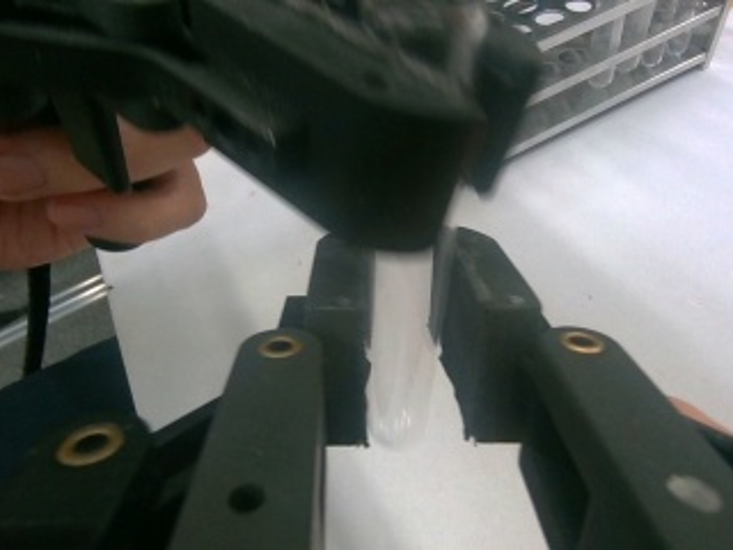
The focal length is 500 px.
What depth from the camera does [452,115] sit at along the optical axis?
0.054 meters

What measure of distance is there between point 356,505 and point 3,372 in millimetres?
1287

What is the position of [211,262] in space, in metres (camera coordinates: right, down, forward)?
(-0.091, -0.007, 0.294)

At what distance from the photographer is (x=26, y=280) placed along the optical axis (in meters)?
1.260

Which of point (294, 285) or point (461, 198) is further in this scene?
point (461, 198)

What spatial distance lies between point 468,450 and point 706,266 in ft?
0.481

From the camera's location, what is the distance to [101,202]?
0.148 m

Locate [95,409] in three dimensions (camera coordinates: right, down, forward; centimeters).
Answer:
(-15.4, 7.6, 28.2)

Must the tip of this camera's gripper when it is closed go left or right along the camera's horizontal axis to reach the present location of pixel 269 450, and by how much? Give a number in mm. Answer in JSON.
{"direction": "left", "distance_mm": 19}

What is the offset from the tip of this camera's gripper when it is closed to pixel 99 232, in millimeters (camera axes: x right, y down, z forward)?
(-92, -20, 42)

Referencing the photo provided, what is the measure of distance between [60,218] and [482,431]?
0.134 metres

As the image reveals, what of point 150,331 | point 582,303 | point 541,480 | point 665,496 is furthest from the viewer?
point 150,331

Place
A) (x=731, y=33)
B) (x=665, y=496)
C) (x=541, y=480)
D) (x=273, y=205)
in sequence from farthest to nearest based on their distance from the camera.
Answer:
(x=731, y=33) → (x=273, y=205) → (x=541, y=480) → (x=665, y=496)

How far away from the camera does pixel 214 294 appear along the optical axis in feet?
0.910

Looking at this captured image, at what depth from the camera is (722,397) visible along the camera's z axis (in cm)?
19.6

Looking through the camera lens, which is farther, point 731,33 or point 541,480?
point 731,33

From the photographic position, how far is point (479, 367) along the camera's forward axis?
0.259 feet

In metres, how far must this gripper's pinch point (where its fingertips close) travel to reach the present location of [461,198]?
0.194

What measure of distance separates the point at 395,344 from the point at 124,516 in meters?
0.052

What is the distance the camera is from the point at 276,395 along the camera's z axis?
62 millimetres

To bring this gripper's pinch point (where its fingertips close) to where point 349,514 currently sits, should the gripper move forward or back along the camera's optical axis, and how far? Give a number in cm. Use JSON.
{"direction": "forward", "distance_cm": 7.9}

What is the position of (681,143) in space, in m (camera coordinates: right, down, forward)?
(0.186, -0.078, 0.292)

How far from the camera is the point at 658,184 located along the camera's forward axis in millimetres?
274

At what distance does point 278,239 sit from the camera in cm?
29.8

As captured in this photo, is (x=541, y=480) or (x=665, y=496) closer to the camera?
(x=665, y=496)

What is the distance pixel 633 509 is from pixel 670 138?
0.312m
